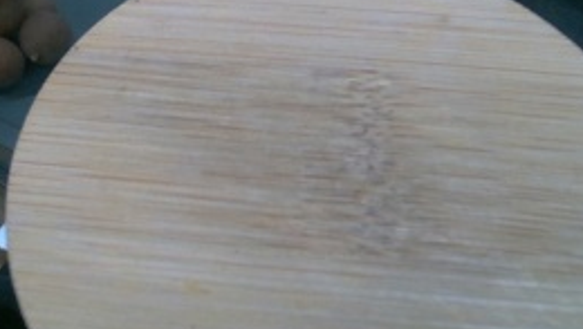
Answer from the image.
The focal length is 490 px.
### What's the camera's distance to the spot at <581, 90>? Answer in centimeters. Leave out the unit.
7.5

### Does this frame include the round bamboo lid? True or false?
True

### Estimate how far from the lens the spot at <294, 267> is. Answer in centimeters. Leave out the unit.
6.2

